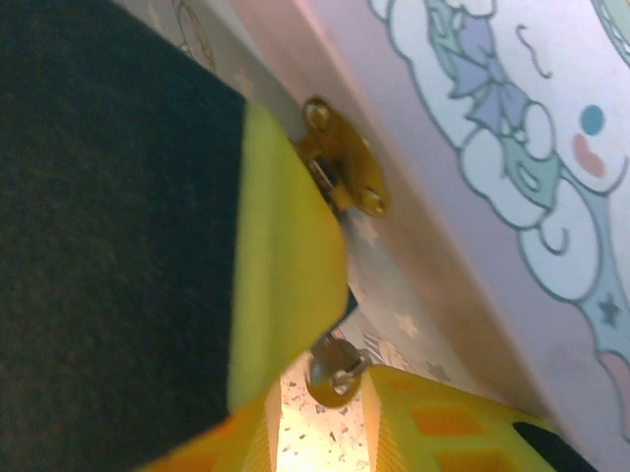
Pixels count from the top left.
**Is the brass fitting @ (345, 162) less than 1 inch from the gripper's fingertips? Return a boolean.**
false

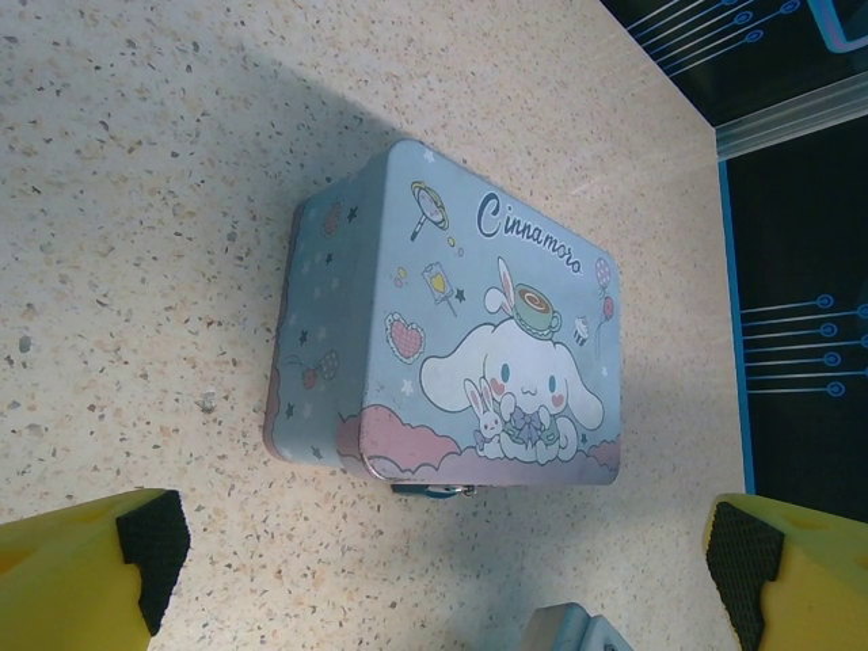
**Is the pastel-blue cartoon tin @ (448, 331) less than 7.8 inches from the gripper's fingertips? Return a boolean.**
true

